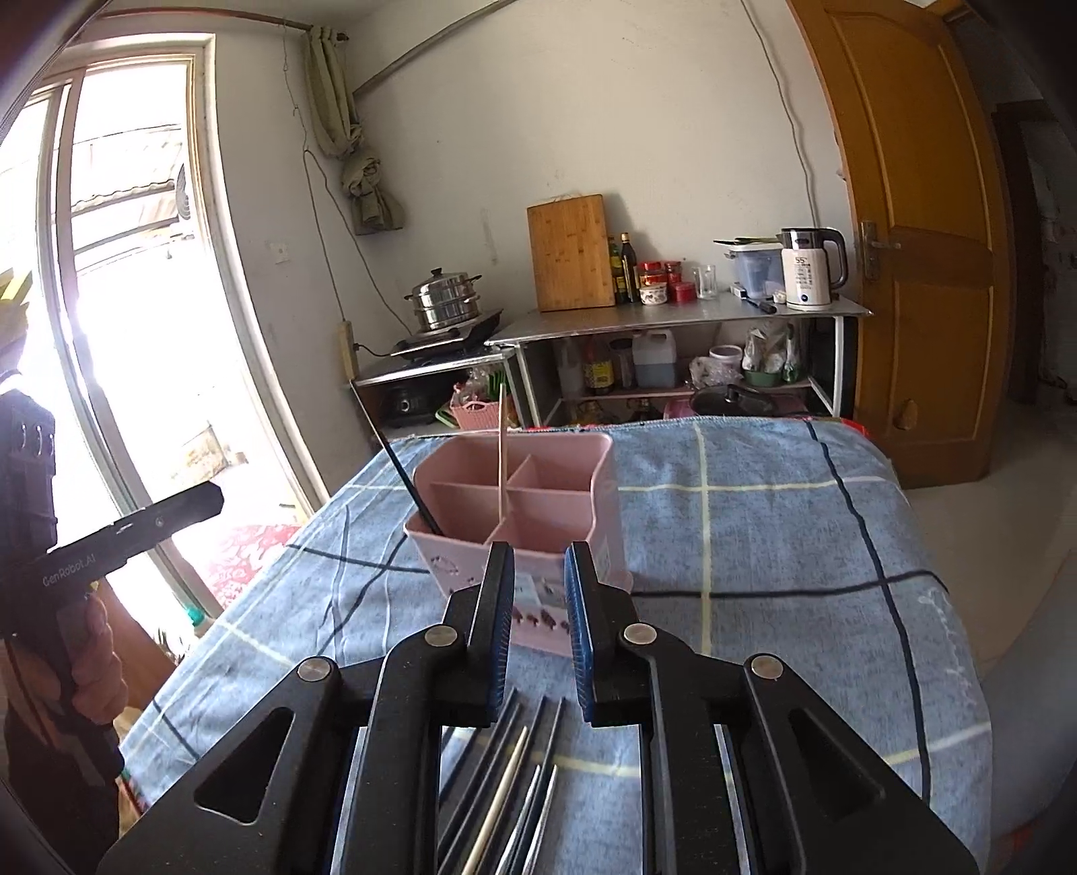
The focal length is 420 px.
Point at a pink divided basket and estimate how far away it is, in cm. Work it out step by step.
Position in the image: (563, 478)
Edge pixels: (513, 433), (521, 644)
Apparent size = sqrt((521 - 513)**2 + (644 - 433)**2) = 211 px
Real size ~ 17.1 cm
Depth = focal length * real size / apparent size = 420 * 17.1 / 211 = 34.0 cm
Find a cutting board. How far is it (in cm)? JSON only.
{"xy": [570, 247], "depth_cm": 142.0}
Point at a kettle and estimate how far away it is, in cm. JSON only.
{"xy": [806, 265], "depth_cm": 86.9}
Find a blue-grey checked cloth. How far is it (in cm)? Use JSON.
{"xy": [775, 536], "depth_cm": 33.1}
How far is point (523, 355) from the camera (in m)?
1.286
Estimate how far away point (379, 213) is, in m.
1.486
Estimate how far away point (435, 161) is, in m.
1.412
